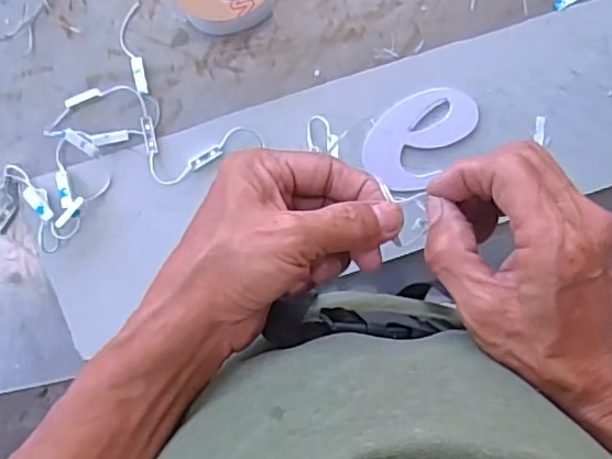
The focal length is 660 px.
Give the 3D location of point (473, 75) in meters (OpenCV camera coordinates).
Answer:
(0.125, -0.114, 0.484)

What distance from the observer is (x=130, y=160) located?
1.551ft

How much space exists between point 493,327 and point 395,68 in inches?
9.67

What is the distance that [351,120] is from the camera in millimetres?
475

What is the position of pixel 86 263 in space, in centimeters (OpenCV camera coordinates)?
(-16.0, 2.5, 48.0)

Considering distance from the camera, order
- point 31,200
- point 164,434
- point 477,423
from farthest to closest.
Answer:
point 31,200, point 164,434, point 477,423

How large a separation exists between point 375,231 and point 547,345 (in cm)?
9.3

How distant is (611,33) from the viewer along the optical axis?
0.488 metres

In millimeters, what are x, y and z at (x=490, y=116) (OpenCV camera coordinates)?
(138, -85, 488)

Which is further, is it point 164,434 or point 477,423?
point 164,434

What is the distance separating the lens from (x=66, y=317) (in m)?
0.487

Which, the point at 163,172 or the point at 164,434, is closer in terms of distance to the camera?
the point at 164,434

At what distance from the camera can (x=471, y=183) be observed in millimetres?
311

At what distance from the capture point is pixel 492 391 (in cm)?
29.1

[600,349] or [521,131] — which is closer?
[600,349]

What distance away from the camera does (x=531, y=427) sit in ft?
0.903

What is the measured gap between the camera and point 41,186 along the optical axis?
1.539ft

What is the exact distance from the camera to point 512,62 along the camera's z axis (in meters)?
0.486

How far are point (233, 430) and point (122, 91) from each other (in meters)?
0.280

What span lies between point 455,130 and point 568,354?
0.233m

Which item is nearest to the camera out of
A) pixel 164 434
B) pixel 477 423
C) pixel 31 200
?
pixel 477 423

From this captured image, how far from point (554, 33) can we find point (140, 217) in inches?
13.24

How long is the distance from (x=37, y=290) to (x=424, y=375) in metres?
0.316
